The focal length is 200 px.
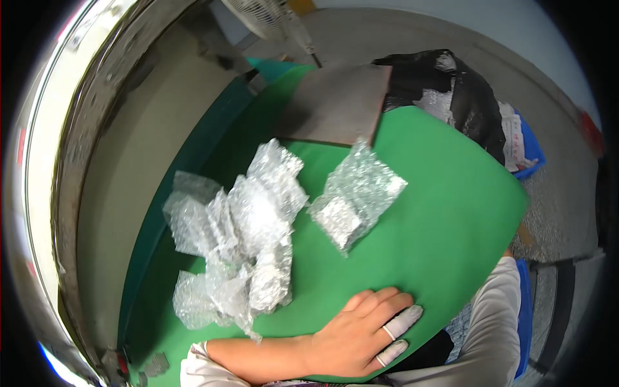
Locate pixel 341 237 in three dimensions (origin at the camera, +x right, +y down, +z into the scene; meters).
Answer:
(0.039, 0.042, 0.236)

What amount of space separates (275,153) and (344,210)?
0.364 feet

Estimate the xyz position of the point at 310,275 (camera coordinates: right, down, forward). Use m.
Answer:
(0.002, 0.102, 0.264)

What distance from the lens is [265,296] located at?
189mm

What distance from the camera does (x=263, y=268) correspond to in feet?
0.675

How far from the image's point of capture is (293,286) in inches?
10.53

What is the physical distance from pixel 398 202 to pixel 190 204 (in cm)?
29.0

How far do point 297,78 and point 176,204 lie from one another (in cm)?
37.4

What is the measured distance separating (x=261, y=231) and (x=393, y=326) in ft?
0.653

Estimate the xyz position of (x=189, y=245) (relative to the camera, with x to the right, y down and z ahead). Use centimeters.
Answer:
(-17.1, 6.1, 24.3)

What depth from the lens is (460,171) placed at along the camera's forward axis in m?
0.199

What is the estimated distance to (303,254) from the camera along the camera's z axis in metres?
0.275

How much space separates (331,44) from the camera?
1.786 metres

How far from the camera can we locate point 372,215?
0.762 feet

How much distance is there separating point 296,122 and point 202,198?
0.225 m

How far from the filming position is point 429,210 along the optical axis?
0.213 meters

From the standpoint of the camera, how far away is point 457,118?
35.0cm
